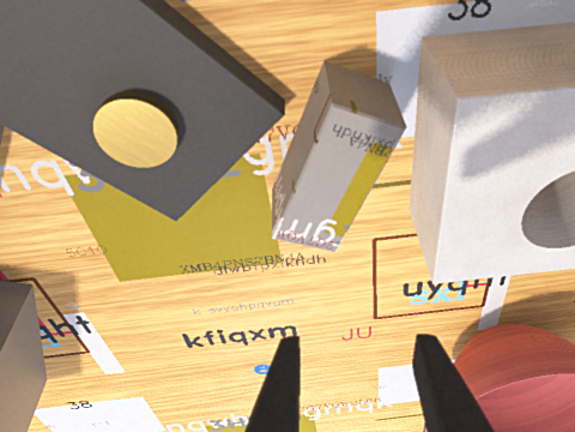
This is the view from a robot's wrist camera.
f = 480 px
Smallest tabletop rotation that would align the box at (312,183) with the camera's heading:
20 degrees
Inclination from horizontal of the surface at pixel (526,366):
84 degrees
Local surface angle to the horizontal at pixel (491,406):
60 degrees
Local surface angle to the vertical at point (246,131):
90 degrees
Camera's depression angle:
48 degrees
